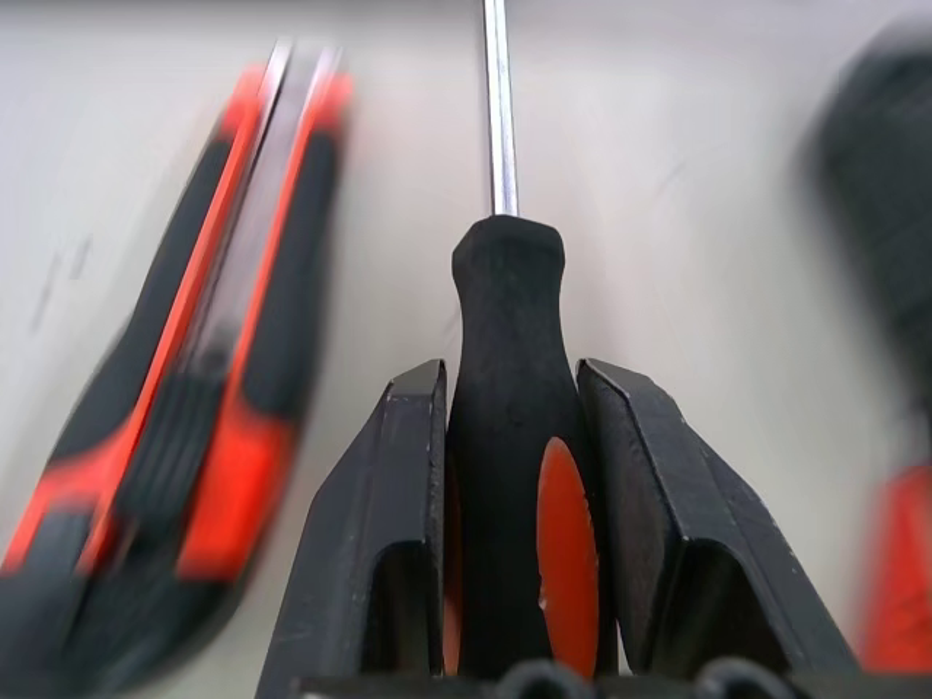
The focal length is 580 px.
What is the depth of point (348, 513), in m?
0.063
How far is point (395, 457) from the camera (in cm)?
6.9
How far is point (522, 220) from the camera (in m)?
0.105
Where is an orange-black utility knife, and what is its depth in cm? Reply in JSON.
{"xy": [150, 506], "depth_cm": 9.0}
